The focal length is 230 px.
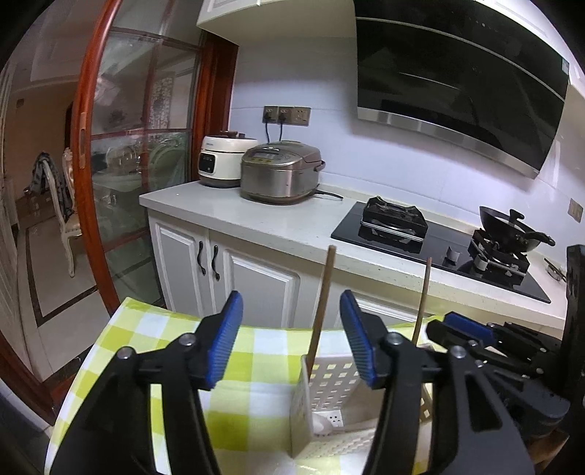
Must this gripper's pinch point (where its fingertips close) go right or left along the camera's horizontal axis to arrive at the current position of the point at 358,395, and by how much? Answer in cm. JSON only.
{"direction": "right", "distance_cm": 7.7}

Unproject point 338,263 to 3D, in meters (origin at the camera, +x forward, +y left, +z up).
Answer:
(0.506, -0.107, -0.053)

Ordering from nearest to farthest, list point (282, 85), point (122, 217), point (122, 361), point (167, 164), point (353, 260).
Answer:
point (122, 361) < point (353, 260) < point (122, 217) < point (282, 85) < point (167, 164)

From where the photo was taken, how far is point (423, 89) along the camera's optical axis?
0.585 m

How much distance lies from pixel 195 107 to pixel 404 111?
41.55 inches

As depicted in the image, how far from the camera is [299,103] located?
37.80 inches

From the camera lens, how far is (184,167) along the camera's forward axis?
117.4 cm

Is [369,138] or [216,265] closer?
[216,265]

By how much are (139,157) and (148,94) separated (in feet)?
1.050

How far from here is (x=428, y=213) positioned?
87.8 centimetres

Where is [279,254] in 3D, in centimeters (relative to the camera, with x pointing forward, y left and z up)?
(59.3, 3.1, -3.8)

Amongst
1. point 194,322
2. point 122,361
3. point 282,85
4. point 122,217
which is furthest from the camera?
point 282,85

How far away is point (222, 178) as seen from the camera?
0.900m

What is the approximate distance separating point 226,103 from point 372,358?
1.359 metres

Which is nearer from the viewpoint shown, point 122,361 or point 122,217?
point 122,361

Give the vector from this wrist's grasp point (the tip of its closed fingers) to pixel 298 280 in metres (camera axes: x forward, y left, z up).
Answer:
(0.476, -0.018, -0.073)

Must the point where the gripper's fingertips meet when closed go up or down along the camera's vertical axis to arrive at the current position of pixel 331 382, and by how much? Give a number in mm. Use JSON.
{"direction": "down", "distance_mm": 117}

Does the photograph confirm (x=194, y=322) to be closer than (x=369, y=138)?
Yes

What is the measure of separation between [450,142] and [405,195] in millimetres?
340

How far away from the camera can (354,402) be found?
0.707 feet

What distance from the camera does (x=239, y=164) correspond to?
904 mm

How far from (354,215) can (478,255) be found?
0.440 metres

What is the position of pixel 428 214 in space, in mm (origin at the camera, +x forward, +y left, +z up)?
(878, -614, 118)

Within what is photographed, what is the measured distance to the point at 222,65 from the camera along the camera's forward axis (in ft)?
3.191

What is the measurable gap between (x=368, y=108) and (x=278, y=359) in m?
0.907

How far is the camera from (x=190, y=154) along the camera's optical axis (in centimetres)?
114.1

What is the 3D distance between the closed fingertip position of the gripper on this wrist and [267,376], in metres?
0.245
